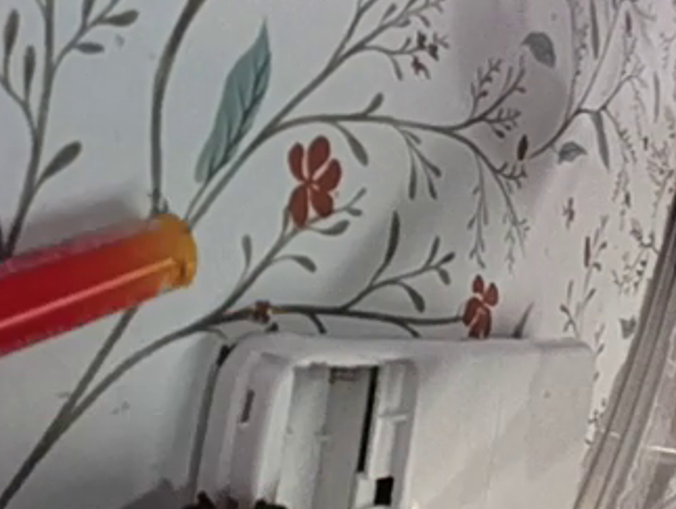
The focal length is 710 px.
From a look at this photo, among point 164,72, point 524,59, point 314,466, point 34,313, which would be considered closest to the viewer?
point 34,313

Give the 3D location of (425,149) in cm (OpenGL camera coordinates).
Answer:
(1.9, 2.2, -15.2)

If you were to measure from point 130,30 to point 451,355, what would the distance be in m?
0.08

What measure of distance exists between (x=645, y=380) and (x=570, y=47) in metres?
0.19

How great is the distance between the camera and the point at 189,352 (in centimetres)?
10.3

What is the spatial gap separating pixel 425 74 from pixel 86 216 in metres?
0.09

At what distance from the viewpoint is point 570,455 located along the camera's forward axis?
18.6 centimetres

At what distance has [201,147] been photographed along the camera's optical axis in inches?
4.02

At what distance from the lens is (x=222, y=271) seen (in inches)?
4.23

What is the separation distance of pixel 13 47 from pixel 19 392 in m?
0.04

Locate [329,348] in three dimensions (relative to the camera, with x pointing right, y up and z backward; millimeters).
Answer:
(-1, -15, -110)

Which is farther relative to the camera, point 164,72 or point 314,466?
point 314,466

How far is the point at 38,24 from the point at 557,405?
147 mm

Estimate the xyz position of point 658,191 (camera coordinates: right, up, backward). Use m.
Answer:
(0.164, 0.028, -0.341)

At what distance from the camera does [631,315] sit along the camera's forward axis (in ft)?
1.00

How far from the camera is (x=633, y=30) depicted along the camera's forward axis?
11.72 inches

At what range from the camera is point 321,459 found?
0.12m

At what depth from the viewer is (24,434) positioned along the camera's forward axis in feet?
0.27

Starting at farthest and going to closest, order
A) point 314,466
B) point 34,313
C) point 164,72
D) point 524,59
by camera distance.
point 524,59
point 314,466
point 164,72
point 34,313

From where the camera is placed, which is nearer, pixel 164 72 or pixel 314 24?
pixel 164 72

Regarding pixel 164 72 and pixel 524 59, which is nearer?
pixel 164 72

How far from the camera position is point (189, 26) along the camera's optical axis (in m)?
0.10

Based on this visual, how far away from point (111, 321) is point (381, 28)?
80mm
